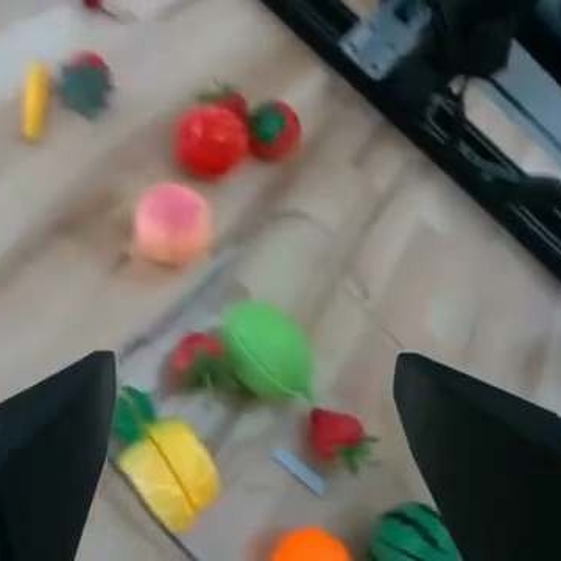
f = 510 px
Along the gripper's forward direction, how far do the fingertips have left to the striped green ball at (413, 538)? 12.3 cm
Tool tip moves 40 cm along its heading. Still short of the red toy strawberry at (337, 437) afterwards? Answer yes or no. No
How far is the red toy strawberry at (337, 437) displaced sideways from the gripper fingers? Right 7.1 cm
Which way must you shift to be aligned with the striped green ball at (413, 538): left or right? Right
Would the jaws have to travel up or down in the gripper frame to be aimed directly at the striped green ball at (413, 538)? Down
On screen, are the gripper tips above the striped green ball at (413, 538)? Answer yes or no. Yes
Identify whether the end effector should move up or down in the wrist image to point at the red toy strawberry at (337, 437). Down
